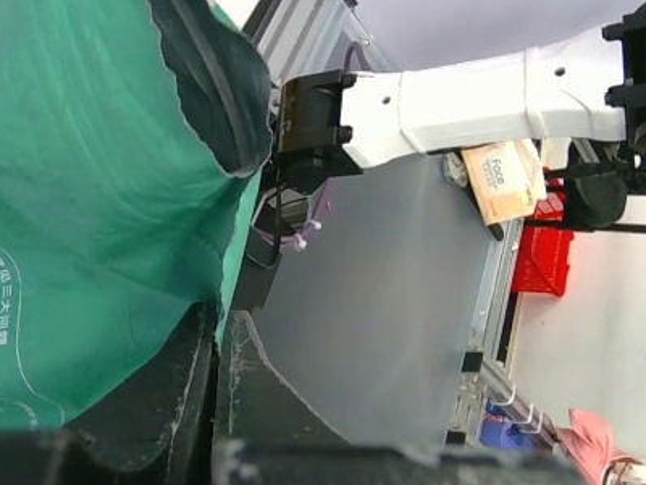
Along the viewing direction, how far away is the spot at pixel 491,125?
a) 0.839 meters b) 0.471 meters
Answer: b) 0.471 meters
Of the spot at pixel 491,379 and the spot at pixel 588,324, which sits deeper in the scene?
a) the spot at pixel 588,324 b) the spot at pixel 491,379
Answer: a) the spot at pixel 588,324
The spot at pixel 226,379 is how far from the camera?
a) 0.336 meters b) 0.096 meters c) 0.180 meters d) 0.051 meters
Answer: b) 0.096 meters
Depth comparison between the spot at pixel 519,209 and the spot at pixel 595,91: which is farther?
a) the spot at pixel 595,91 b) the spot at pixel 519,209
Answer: b) the spot at pixel 519,209
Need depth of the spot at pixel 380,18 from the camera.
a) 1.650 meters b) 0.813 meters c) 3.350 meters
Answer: b) 0.813 meters
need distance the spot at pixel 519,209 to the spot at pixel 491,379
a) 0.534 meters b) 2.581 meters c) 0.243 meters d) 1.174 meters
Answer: c) 0.243 meters
